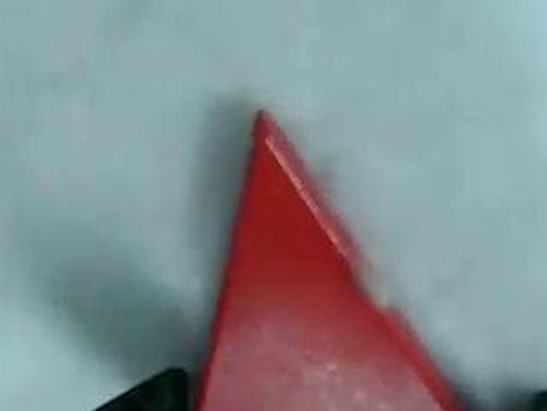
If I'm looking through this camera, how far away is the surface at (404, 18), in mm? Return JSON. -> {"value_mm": 100}
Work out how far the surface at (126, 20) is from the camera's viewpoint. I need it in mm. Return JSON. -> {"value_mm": 102}
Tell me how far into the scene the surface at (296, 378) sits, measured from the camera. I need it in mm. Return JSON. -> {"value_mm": 120}
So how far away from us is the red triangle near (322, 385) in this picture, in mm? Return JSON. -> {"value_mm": 120}
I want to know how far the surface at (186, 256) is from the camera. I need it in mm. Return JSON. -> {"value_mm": 117}
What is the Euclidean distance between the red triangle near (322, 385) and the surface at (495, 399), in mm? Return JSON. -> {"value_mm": 27}
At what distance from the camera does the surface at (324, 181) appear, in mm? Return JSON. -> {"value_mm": 111}
